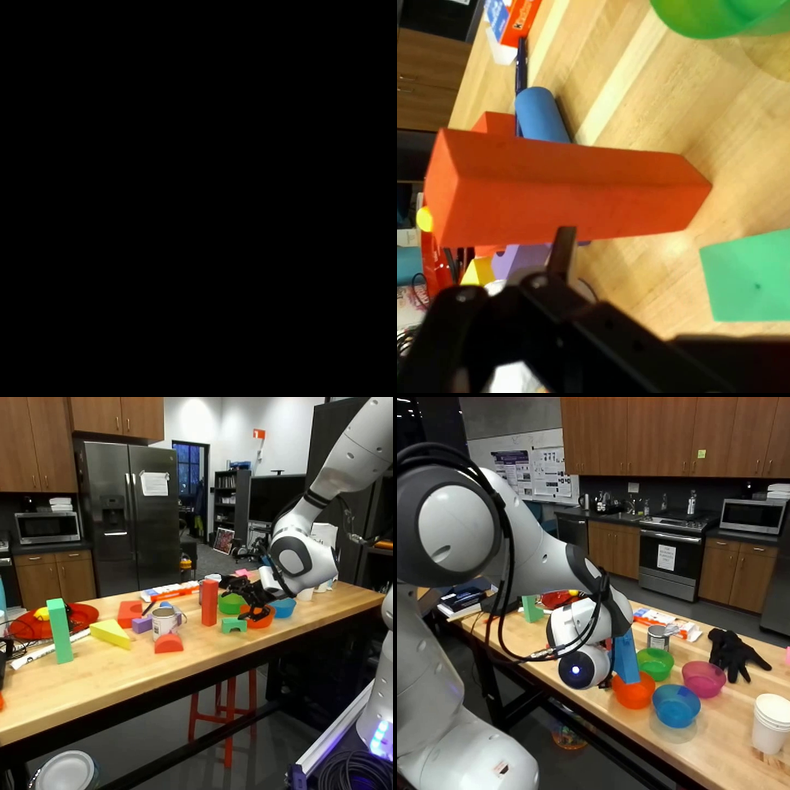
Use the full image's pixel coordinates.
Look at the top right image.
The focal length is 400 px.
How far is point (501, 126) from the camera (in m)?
0.449
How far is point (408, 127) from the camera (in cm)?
341.5
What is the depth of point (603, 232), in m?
0.207
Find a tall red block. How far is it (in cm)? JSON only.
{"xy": [570, 192], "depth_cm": 17.3}
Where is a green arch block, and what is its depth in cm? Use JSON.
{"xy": [750, 278], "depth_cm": 19.2}
